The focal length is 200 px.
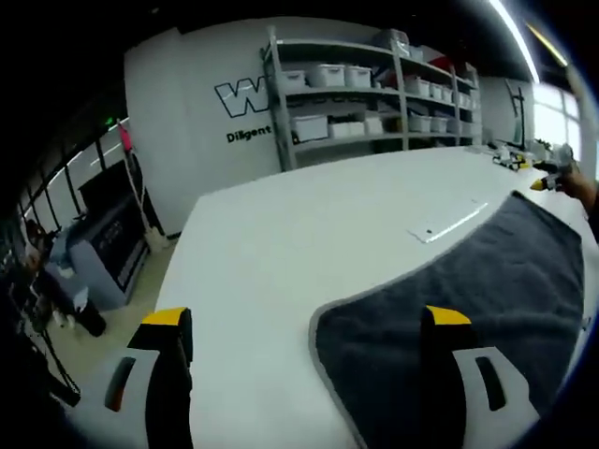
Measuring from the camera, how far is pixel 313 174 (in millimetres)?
702

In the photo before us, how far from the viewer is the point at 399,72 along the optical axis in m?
1.66

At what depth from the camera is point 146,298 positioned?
1.22m

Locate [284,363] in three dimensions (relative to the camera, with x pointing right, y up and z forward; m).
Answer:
(-0.018, -0.138, 0.161)

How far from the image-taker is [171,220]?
6.872 ft

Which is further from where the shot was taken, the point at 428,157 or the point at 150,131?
the point at 150,131

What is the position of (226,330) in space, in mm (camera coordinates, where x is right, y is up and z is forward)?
(-92, -128, 201)

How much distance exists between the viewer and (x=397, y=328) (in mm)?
168

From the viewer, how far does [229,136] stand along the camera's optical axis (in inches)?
81.05

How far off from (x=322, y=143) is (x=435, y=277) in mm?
1915

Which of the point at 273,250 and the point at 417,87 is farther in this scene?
the point at 417,87

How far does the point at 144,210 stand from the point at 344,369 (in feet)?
8.15

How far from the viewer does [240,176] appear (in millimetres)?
2290

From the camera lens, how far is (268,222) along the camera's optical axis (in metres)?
0.43

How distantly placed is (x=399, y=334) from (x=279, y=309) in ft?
0.47

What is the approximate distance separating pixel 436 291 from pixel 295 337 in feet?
0.59

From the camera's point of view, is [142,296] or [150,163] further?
[150,163]

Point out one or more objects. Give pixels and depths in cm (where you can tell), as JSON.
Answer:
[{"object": "dark grey towel", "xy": [487, 281]}, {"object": "white table", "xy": [308, 234], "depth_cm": 36.3}]
